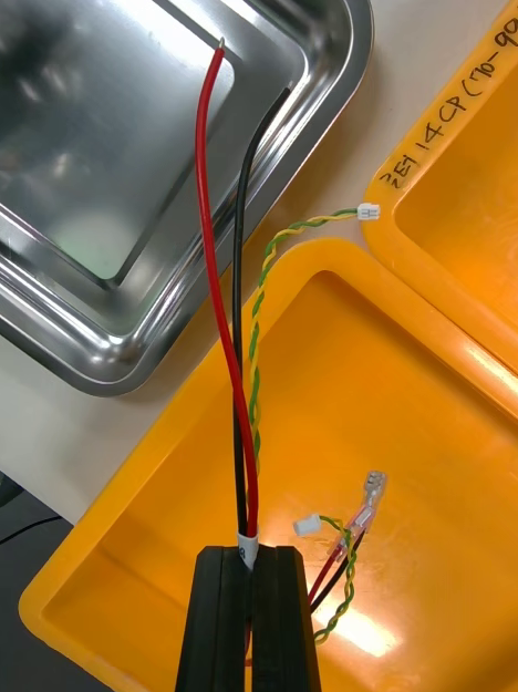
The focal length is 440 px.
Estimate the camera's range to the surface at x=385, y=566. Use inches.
12.1
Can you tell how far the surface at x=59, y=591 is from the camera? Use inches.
10.4
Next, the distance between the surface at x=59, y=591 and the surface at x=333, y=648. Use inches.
8.2
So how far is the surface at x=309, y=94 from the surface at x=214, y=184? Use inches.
2.7
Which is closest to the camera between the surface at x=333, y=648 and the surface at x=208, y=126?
surface at x=208, y=126
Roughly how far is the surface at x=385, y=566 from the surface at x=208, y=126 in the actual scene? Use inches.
12.1
